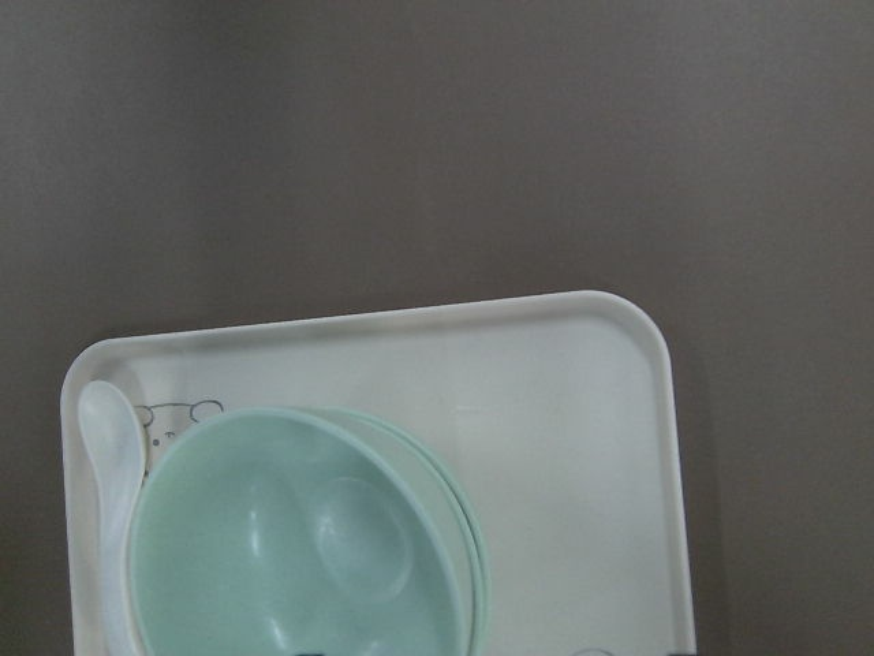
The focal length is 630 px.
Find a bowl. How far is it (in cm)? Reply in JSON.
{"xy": [295, 532], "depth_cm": 28.0}
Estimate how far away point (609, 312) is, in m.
0.275
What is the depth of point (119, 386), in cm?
33.5
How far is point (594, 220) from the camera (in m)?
0.282
